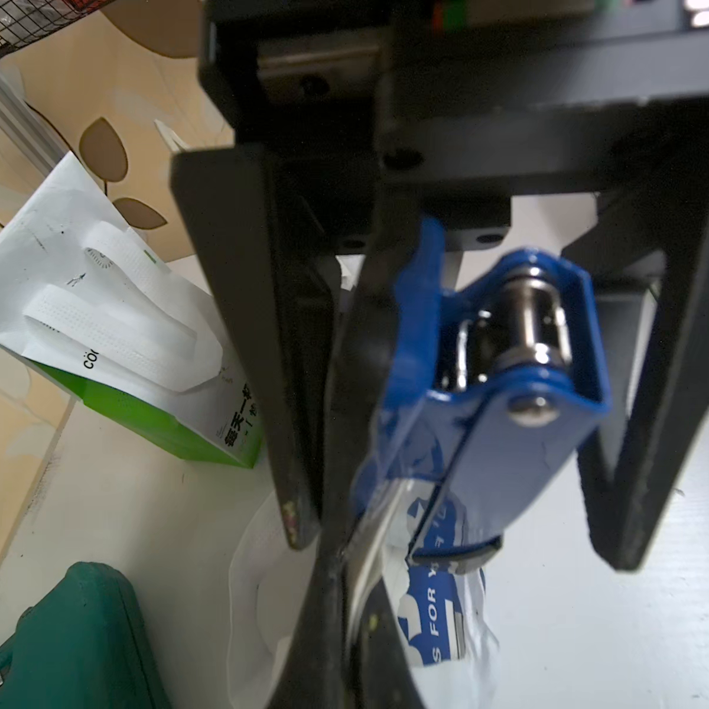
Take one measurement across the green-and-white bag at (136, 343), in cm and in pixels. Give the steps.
True size ≈ 25.5 cm
Endpoints: (4, 227), (257, 451)
Apparent size = √((257 − 4)² + (451 − 227)²) = 338 px
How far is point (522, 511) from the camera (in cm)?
10.1
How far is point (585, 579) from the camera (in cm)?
27.4
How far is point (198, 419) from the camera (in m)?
0.33
